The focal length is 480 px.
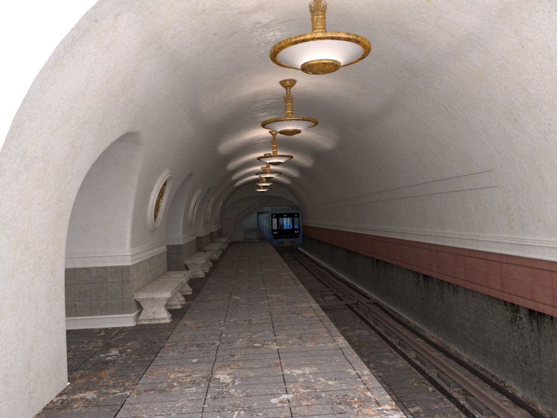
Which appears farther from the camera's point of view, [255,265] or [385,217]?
[255,265]

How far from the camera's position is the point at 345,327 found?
11.9 m

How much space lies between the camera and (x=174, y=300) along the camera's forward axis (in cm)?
912

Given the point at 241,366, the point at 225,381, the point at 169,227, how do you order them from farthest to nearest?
the point at 169,227 > the point at 241,366 > the point at 225,381

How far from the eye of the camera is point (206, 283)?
40.6 ft

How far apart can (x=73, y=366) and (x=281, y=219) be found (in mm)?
26934

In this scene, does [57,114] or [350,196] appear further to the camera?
[350,196]

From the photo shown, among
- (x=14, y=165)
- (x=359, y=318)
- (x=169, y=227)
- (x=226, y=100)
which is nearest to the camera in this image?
(x=14, y=165)

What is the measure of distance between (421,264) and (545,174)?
4926 mm

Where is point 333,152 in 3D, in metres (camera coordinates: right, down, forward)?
(1.60, -1.66, 14.09)

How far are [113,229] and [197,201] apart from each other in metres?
8.12

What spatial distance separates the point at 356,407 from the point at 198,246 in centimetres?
1612

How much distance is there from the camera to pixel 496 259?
7195 mm

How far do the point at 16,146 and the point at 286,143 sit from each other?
39.9 feet

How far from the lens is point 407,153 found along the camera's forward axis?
9505mm

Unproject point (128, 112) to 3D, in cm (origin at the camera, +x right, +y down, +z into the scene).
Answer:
(-175, -112, 560)

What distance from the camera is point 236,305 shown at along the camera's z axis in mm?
9191

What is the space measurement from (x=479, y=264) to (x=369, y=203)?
21.6ft

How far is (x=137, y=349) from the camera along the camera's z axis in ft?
20.6

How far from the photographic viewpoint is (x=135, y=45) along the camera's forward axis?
14.9 feet

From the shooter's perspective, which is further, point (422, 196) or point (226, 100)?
point (422, 196)

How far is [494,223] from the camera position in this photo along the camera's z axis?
7148 mm

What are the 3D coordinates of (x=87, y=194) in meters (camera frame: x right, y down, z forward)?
(-3.00, -0.24, 7.59)
